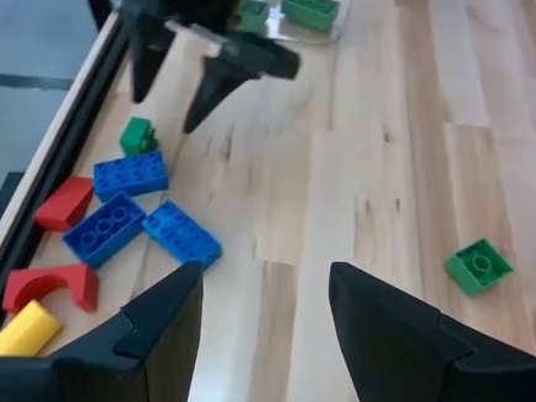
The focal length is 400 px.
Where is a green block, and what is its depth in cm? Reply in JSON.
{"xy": [478, 266], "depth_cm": 30.6}
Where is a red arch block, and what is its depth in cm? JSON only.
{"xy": [32, 283], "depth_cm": 30.1}
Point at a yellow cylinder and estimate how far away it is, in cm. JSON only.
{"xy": [32, 327], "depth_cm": 28.2}
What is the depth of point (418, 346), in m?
0.062
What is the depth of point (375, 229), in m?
0.341
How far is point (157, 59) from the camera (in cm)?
35.4
